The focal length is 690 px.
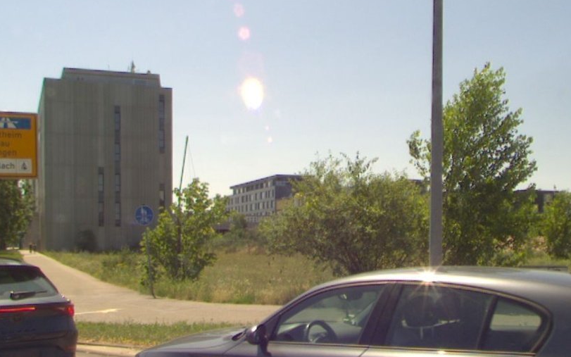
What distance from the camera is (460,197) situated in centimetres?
1813

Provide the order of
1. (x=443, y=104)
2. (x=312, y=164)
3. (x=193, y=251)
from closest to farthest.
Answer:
1. (x=443, y=104)
2. (x=312, y=164)
3. (x=193, y=251)

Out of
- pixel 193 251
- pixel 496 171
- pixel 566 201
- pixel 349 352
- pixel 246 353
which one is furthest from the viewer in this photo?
pixel 566 201

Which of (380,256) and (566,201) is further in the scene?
(566,201)

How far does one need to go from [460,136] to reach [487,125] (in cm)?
75

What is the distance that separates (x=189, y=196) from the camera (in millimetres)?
23046

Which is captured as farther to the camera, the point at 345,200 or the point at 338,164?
the point at 338,164

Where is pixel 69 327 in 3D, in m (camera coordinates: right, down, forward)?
(-2.26, 1.50, 7.16)

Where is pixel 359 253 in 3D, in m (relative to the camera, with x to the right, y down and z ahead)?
(2.04, 2.02, 18.97)

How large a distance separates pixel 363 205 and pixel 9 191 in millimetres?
26519

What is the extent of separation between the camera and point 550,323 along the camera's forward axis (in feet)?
11.1

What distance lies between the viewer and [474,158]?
1875 cm

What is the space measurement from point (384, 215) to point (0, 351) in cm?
1281

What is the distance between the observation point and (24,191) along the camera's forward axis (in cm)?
4257

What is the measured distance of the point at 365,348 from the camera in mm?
3906

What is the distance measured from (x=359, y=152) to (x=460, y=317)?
14707 millimetres

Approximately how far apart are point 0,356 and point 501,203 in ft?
47.3

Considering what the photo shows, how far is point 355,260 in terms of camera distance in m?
19.2

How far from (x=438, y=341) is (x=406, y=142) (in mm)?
14775

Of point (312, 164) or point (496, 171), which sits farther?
point (312, 164)

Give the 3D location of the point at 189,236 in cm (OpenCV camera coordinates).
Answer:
(-324, 190, 2350)

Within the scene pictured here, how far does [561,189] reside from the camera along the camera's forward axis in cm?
4840

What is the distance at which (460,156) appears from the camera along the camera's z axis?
1892 cm
